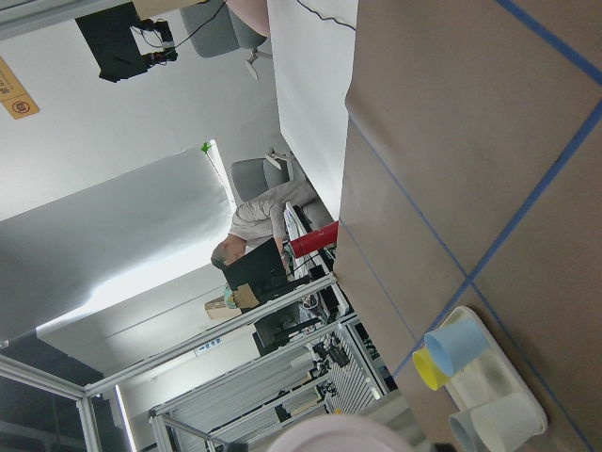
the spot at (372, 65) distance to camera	71.0 centimeters
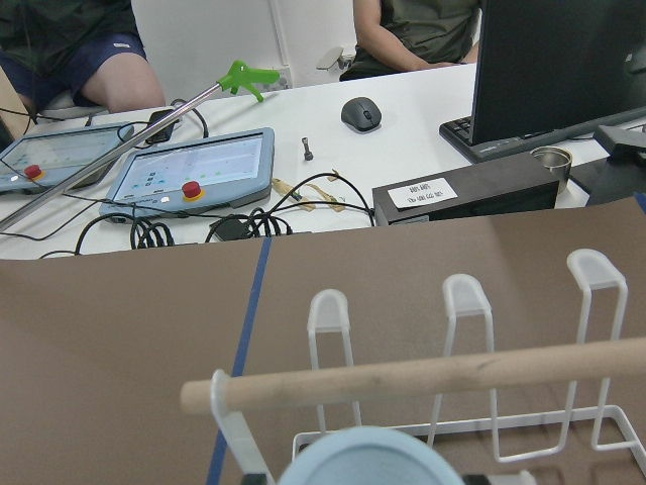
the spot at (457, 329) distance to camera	40.1 centimeters
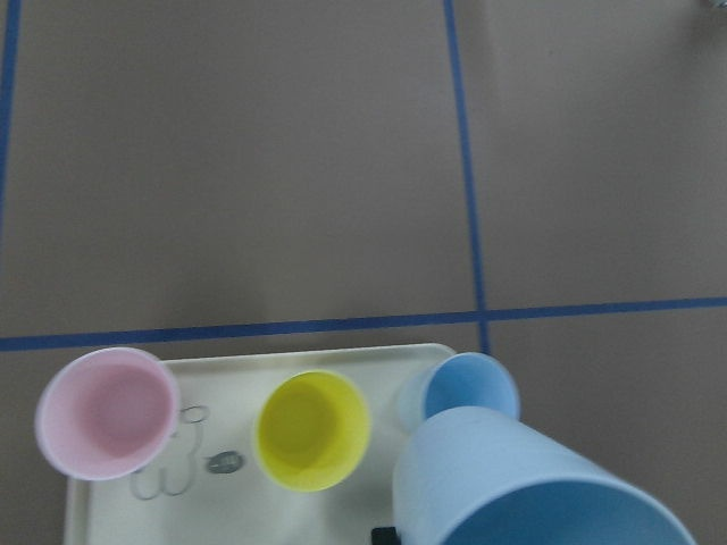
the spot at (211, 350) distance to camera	41.5 centimeters
